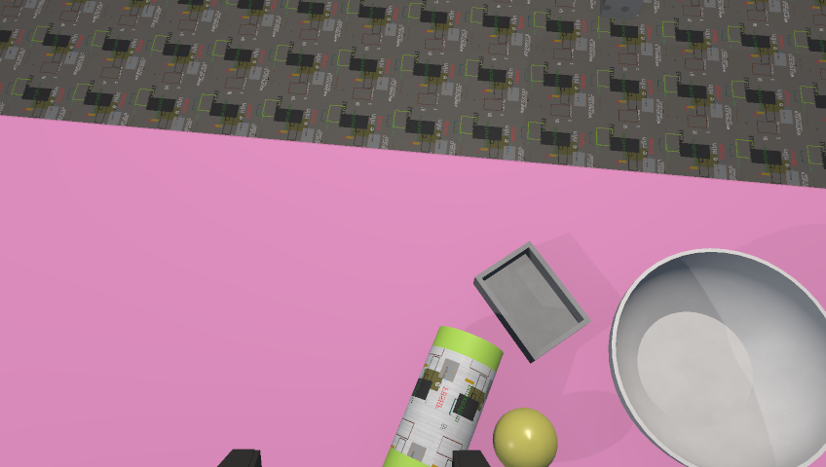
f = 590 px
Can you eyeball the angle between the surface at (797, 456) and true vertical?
Approximately 11°
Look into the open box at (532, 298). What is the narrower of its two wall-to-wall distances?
Approximately 4 centimeters
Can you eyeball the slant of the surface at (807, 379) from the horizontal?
Approximately 60°
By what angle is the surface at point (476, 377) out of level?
Approximately 31°
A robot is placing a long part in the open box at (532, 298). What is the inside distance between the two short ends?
Approximately 7 centimeters
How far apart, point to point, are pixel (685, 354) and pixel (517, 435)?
Approximately 15 centimeters
